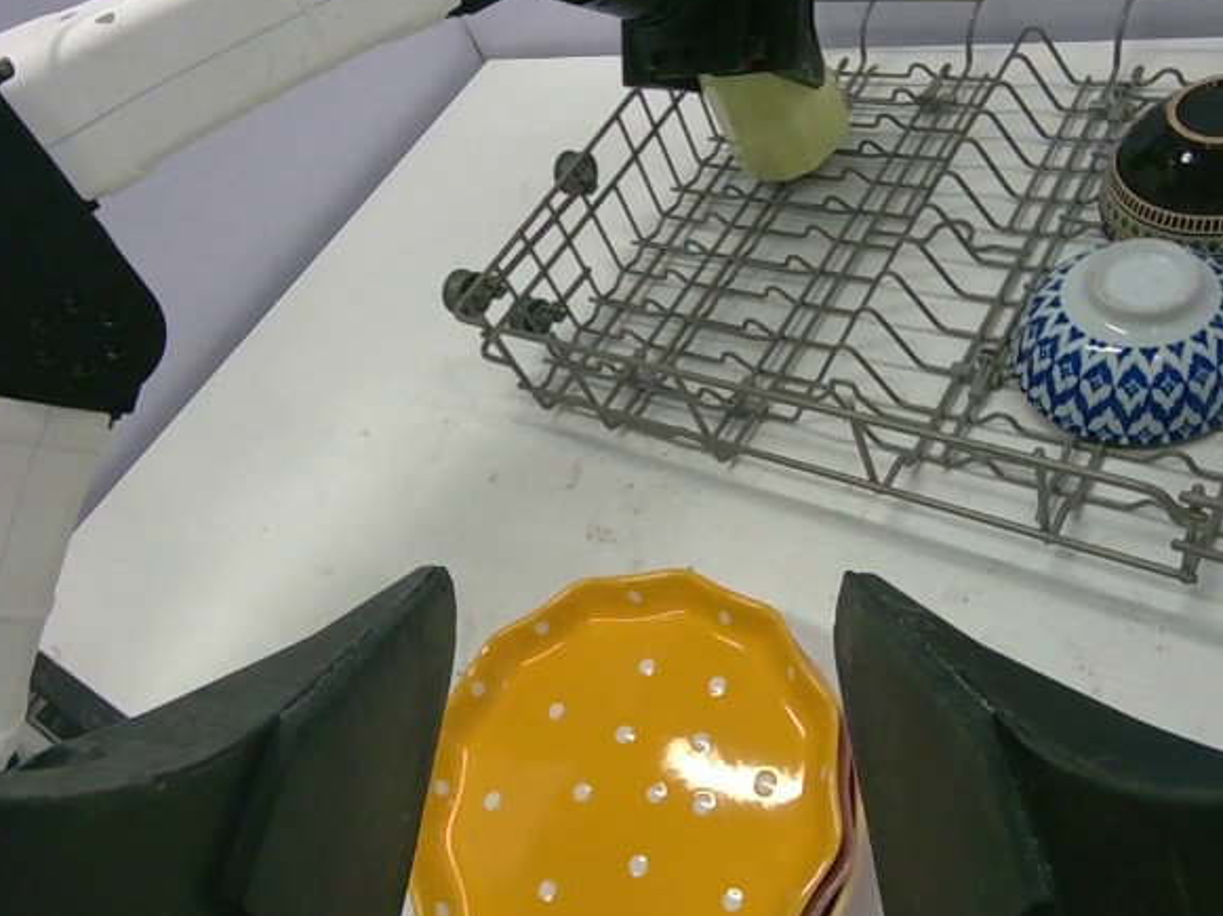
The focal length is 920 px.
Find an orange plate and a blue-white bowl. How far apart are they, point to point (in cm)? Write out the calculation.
Orange plate: at (632, 809), depth ~ 37.9 cm
Blue-white bowl: at (1135, 342), depth ~ 41.6 cm
Difference in the image plane ~ 30.4 cm
Depth difference = 41.6 - 37.9 = 3.7 cm
Distance = sqrt(difference in the image plane**2 + depth difference**2) = sqrt(30.4**2 + 3.7**2) = 30.6 cm
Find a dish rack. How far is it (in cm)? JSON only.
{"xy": [769, 321], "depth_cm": 58.5}
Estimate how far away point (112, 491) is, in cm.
75.0
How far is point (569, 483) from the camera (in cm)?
56.8
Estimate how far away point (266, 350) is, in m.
0.79
